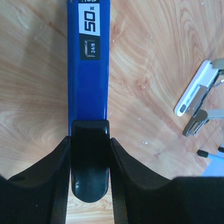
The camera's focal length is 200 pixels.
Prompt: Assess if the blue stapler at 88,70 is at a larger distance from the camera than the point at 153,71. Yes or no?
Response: No.

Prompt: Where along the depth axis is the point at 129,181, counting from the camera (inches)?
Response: About 2.7 in.

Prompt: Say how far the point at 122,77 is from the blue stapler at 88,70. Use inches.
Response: About 4.3 in.

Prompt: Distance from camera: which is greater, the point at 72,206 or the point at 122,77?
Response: The point at 72,206.

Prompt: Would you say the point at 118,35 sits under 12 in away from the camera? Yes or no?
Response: Yes.

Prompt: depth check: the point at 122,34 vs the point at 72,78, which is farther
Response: The point at 122,34.

